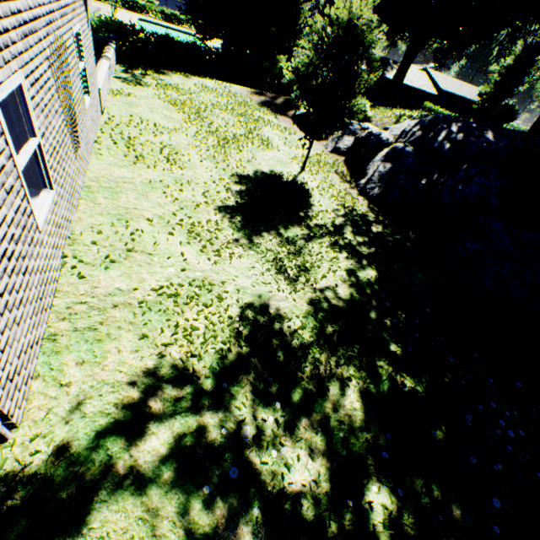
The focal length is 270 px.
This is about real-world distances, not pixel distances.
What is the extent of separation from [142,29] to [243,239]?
25571 millimetres

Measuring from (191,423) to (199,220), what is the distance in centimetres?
433

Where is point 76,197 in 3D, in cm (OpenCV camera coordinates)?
(-392, -148, 547)

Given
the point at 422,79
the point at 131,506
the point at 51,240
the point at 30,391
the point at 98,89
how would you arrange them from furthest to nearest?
1. the point at 422,79
2. the point at 98,89
3. the point at 51,240
4. the point at 30,391
5. the point at 131,506

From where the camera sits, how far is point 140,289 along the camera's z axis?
4.20 metres

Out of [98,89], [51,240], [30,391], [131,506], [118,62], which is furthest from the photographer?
[118,62]

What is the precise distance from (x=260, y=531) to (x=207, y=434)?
1.02 metres

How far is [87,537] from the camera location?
7.27 feet

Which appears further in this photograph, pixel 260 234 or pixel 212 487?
pixel 260 234

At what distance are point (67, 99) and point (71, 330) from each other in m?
4.30

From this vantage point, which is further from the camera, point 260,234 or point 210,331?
point 260,234

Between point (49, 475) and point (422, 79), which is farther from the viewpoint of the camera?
point (422, 79)

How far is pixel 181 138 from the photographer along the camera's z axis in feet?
32.4

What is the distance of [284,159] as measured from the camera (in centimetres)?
1120

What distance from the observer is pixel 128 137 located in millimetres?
8258

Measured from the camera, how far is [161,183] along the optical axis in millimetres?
6980

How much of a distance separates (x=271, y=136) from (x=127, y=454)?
13321 mm

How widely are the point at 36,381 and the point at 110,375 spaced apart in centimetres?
82

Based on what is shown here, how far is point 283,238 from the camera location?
6902 millimetres

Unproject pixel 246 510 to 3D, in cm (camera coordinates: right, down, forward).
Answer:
(-24, 245, 274)

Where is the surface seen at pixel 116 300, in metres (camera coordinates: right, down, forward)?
(-2.25, 0.45, 3.96)

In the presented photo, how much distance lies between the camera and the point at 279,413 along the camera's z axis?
3705 mm

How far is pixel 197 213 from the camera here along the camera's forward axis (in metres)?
6.46
